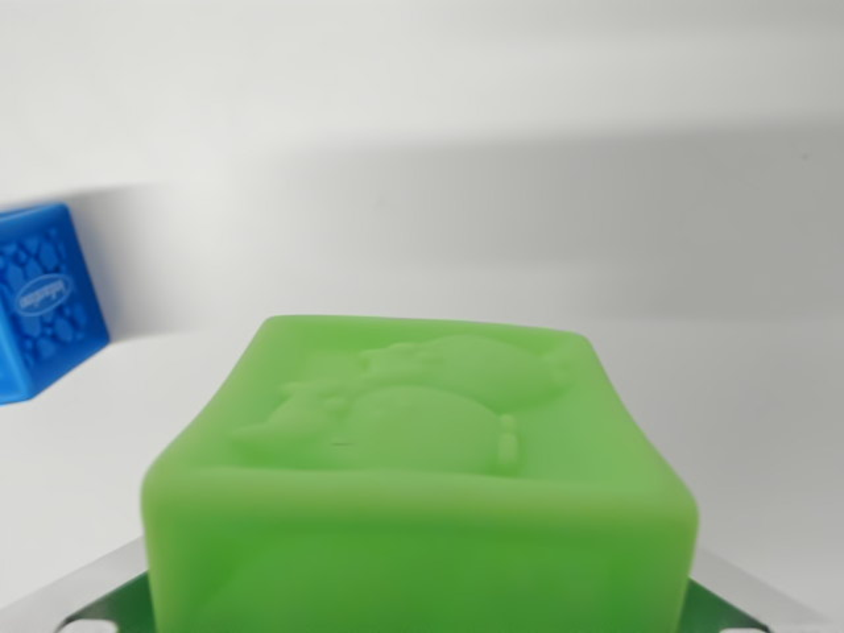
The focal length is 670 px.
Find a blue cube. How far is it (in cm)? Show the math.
Position in the image: (50, 317)
Edge pixels: (54, 205), (54, 380)
Size in the image = 380 - 205 = 175 px
Physical size ≈ 6.1 cm
Depth = focal length · physical size / size in the image = 670 · 6.1 / 175 = 23.4 cm
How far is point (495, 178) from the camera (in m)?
0.232
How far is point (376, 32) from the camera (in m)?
0.219
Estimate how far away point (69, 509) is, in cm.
27.0
